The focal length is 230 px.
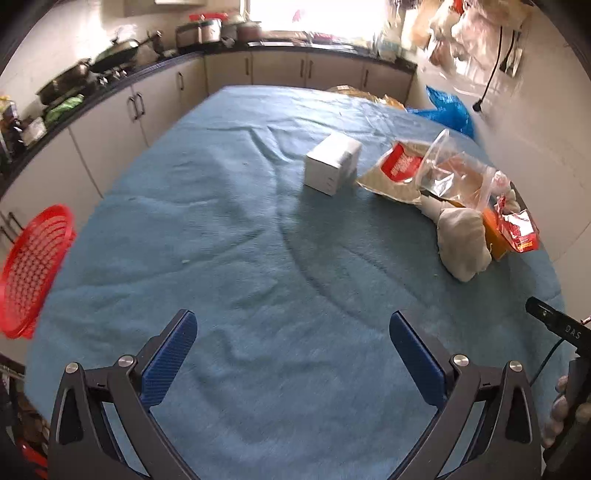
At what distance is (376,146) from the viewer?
30.3 centimetres

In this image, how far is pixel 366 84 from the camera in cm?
116.0

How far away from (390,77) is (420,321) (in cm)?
159.2

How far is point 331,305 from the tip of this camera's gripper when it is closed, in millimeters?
35

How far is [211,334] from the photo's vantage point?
0.133 meters

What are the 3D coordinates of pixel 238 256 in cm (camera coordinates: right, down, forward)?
(-4.3, 0.9, 17.0)

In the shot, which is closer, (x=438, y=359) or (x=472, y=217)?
(x=438, y=359)

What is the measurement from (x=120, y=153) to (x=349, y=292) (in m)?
1.098

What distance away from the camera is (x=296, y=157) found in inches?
10.25

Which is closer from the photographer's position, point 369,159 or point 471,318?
point 471,318

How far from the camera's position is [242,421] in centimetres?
10.1

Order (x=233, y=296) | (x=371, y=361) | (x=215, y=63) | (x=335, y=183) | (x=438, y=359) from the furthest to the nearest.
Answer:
(x=215, y=63), (x=335, y=183), (x=233, y=296), (x=371, y=361), (x=438, y=359)

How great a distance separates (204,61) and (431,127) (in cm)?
154.9

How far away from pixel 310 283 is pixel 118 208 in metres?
0.214

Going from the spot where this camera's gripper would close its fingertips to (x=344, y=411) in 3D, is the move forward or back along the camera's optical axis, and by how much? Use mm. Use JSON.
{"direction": "back", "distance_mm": 22}

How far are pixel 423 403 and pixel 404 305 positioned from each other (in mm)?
78

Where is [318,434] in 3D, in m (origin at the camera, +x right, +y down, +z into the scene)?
(0.015, 0.111, 0.099)

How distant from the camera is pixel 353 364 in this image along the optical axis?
0.128 metres

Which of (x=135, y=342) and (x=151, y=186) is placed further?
(x=151, y=186)

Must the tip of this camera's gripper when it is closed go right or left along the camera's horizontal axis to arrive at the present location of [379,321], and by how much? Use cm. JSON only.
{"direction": "right", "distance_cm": 6.1}

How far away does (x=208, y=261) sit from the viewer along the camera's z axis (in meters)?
0.165

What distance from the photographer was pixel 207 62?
3.667ft

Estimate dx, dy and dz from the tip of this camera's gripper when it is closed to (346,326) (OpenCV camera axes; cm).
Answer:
(3.6, 2.0, 1.3)

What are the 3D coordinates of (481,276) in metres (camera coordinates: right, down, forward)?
(0.195, 0.032, 0.175)

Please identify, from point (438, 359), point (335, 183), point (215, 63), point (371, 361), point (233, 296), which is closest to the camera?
point (438, 359)

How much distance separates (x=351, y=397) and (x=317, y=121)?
37.5 cm

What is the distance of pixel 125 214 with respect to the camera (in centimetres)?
18.6
